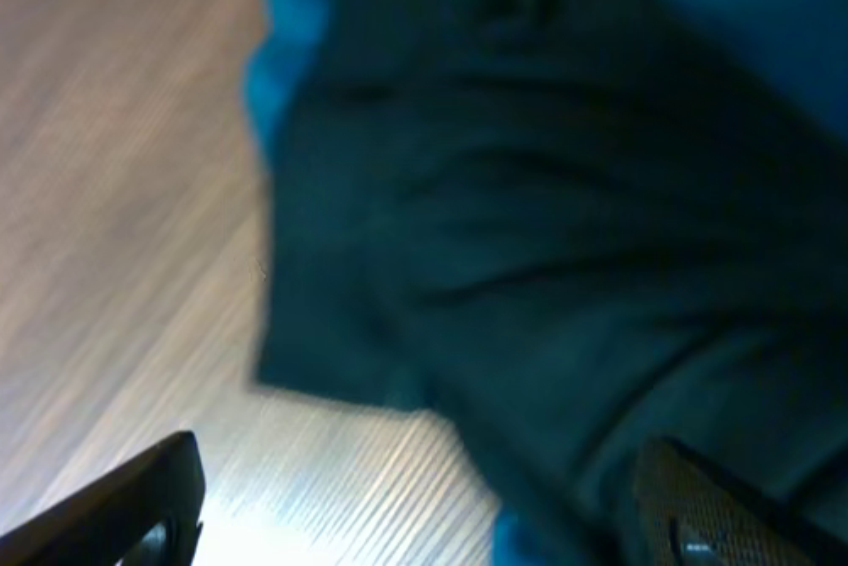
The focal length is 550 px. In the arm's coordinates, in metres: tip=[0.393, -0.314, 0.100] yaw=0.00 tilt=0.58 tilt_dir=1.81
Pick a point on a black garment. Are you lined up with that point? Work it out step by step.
Black garment: at (600, 263)
Where the gripper would land: (471, 399)
Offset right in the picture ≈ 0.042 m
Offset up in the picture ≈ 0.044 m
Picture right, in the arm's axes = (cos(yaw), sin(yaw)) = (cos(0.00), sin(0.00)) = (1.000, 0.000)
Picture up, in the arm's axes = (-sin(yaw), cos(yaw)) = (0.000, 1.000)
Move = offset right × picture right + offset up × picture up = 0.042 × (1.000, 0.000) + 0.044 × (0.000, 1.000) = (0.042, 0.044) m
Goal = tip + move = (0.393, -0.314) + (0.042, 0.044) = (0.435, -0.270) m
Distance to move = √(0.042² + 0.044²) = 0.061 m
Lined up (within 0.02 m)? 0.061 ≥ 0.02, so no
